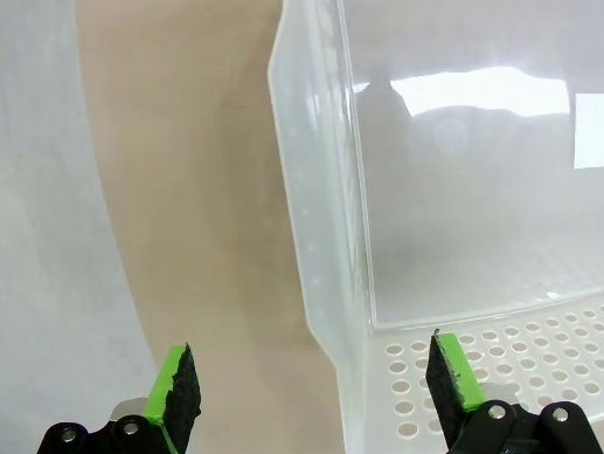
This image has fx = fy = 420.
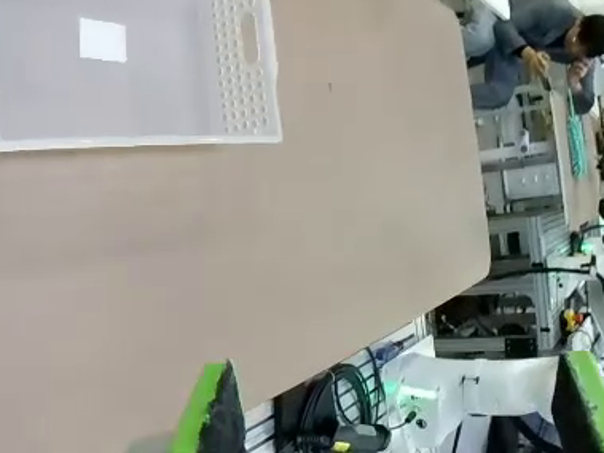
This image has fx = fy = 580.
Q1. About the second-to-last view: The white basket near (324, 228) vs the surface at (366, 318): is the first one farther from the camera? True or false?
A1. false

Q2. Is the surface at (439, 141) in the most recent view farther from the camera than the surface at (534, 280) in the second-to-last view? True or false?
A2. true

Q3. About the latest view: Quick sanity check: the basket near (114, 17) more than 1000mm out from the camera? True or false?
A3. false

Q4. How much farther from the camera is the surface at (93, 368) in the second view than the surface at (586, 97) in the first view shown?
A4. 283mm

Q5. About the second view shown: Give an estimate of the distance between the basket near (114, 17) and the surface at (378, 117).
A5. 462mm

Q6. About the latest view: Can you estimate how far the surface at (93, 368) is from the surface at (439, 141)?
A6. 762mm

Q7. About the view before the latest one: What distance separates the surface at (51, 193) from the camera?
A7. 1079mm

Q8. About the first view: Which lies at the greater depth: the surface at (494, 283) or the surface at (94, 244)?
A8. the surface at (94, 244)

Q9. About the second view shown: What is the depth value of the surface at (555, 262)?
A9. 2299mm

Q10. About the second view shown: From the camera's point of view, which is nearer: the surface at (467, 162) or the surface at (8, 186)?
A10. the surface at (8, 186)

